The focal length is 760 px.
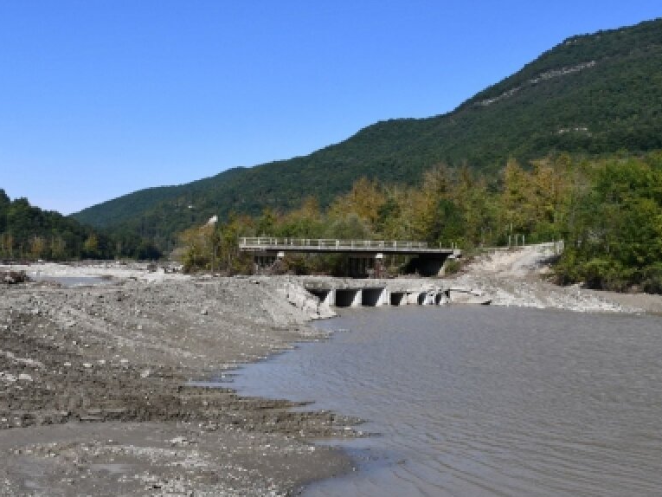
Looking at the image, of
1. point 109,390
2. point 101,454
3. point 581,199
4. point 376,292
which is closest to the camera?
point 101,454

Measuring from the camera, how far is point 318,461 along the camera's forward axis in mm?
13129

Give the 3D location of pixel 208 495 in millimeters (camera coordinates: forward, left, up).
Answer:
(10477, 1683, -3387)

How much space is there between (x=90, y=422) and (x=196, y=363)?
8.82 metres

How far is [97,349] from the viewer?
22.3 meters

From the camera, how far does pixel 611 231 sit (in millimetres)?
66365

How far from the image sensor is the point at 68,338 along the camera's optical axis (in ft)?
74.6

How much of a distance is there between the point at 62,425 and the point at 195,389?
198 inches

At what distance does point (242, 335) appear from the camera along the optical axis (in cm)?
3074

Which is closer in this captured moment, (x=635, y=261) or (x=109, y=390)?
(x=109, y=390)

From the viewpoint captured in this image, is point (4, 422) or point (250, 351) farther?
point (250, 351)

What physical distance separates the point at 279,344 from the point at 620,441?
17155 mm

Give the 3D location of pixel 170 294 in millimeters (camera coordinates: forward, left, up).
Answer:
(35895, 7531, -2177)

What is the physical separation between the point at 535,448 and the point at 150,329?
1615cm

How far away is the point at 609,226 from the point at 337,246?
2488cm

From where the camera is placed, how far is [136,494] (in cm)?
1036

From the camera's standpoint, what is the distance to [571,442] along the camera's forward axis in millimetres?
14867

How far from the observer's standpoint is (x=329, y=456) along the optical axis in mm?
13502

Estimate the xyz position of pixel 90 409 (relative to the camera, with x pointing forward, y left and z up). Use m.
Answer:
(15.27, 4.80, -3.22)

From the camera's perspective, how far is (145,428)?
14325 mm

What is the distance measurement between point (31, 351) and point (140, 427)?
7220mm

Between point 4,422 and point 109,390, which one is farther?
point 109,390

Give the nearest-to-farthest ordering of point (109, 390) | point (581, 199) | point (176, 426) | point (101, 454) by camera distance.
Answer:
point (101, 454) → point (176, 426) → point (109, 390) → point (581, 199)
